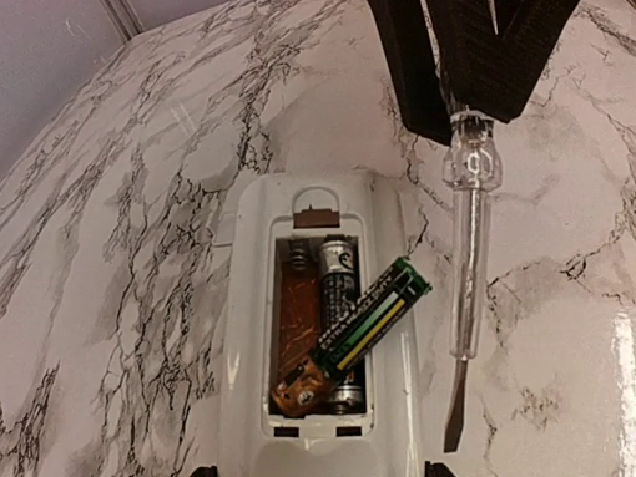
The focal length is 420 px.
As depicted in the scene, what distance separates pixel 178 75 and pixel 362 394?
1.354 feet

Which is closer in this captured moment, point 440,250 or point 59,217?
point 440,250

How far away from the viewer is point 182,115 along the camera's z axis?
337 mm

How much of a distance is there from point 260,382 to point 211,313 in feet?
0.347

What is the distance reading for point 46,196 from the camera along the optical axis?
341 millimetres

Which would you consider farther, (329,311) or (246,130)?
(246,130)

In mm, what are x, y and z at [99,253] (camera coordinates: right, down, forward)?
(-143, 8, 250)

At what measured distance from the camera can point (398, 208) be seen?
12.1cm

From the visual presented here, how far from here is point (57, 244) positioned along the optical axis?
0.276 m

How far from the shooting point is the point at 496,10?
0.072 meters

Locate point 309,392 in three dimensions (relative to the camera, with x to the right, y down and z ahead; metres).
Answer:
(-0.002, 0.033, 0.086)

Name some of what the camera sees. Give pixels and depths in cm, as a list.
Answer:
- white remote control [322, 460]: 8.0 cm
- batteries [338, 289]: 10.3 cm

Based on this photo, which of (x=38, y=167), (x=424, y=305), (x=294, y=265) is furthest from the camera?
(x=38, y=167)

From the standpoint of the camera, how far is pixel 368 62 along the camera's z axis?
0.298 meters

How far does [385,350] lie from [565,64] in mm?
252

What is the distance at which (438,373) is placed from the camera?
14.1 cm

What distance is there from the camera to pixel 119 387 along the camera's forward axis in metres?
0.177

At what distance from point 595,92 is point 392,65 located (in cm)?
20.0
